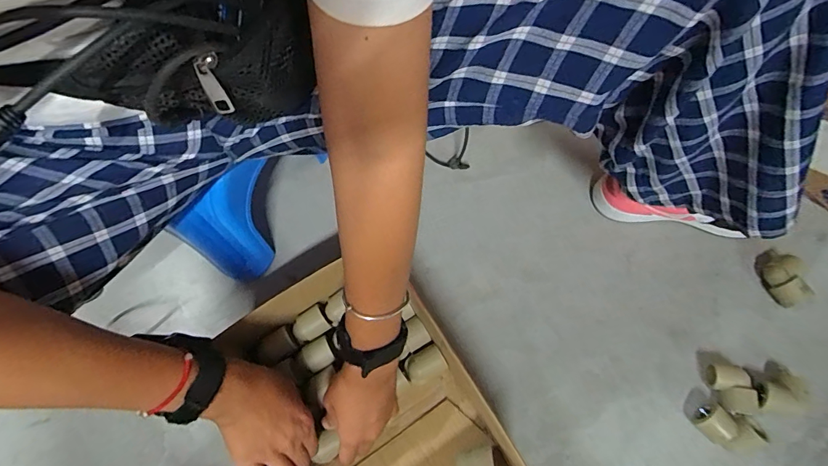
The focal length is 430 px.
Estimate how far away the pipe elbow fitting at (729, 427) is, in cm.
49.8
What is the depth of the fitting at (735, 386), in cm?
52.1
